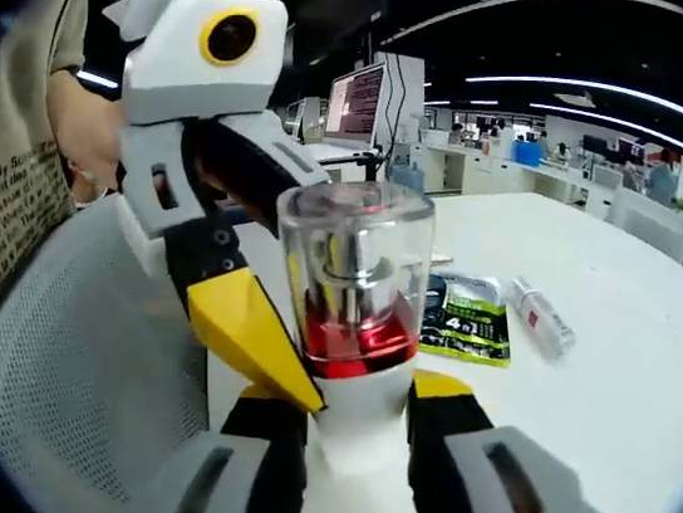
Operator: The green sachet @ (466, 321) to the small tube @ (543, 316), how far (meters)?
Robot: around 0.085 meters
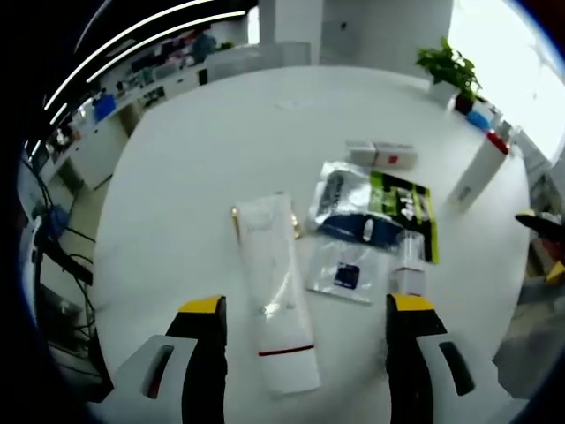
Operator: The white bottle @ (407, 265) to the round white table @ (176, 176), how far (meters)?
Robot: around 0.324 meters
